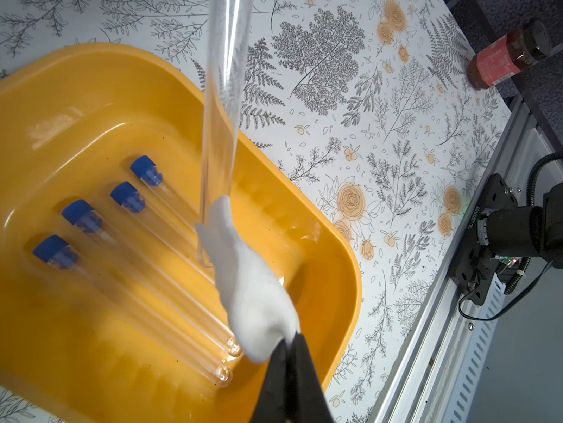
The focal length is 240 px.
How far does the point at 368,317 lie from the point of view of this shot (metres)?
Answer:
0.258 metres or so.
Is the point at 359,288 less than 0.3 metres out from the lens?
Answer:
yes
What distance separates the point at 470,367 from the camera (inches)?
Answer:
Approximately 12.1 inches.
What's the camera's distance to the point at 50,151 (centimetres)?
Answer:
Somewhere near 15.9 centimetres.
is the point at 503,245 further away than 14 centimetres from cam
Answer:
yes
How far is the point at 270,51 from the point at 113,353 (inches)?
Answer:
They're about 11.2 inches apart.
